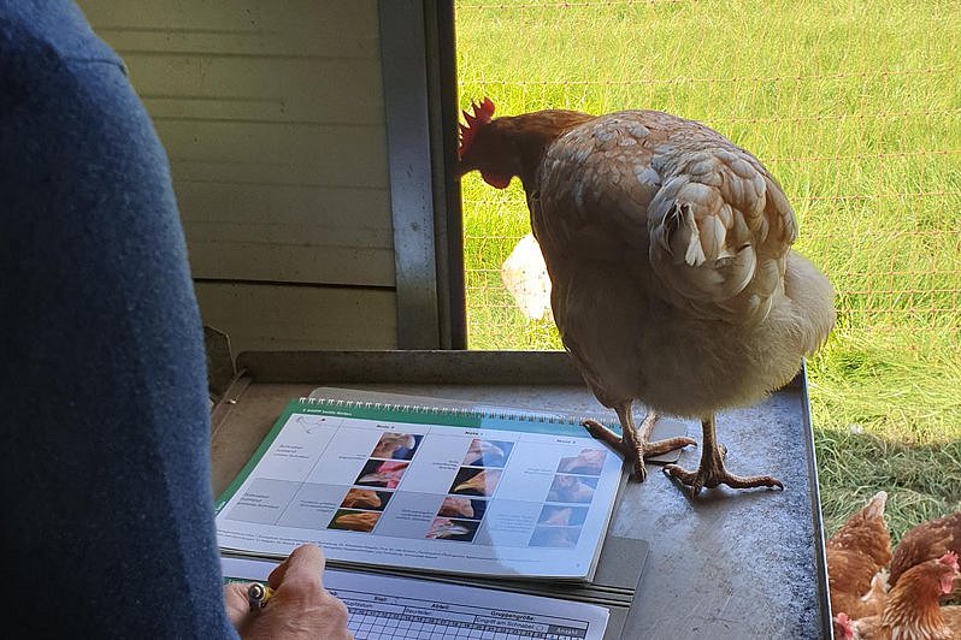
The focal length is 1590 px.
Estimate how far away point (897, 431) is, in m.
1.718
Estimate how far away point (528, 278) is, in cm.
159.8
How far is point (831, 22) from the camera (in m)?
1.564
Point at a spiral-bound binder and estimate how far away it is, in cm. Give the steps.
Position in the image: (426, 487)
Endpoints: (235, 480), (614, 495)
Apparent size = √((614 - 235)² + (495 - 480)²) = 379 px
Actual size ≈ 29.0 cm
Distance from the camera = focal length · actual size / apparent size = 1590 · 29.0 / 379 = 121.7 cm
